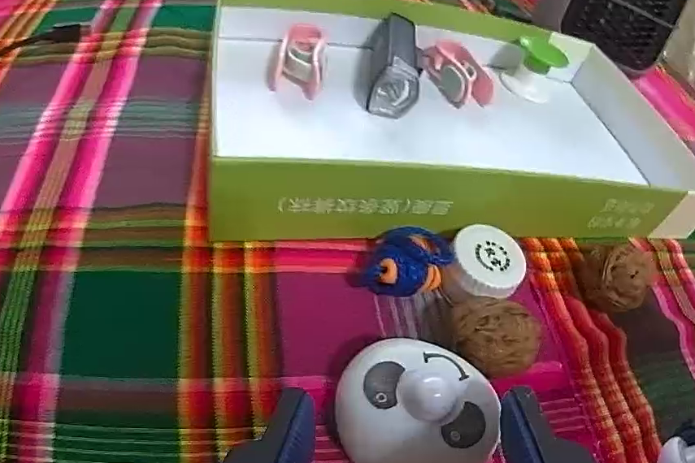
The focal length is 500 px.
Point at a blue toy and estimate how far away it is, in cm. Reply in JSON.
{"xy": [404, 273], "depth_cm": 15.3}
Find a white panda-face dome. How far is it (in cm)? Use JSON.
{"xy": [416, 423], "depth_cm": 12.0}
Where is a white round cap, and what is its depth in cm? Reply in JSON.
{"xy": [489, 261], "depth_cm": 16.3}
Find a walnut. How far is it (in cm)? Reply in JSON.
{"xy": [493, 334], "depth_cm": 14.1}
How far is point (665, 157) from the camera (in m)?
0.254
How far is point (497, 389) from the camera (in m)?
0.154
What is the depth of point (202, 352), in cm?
13.4
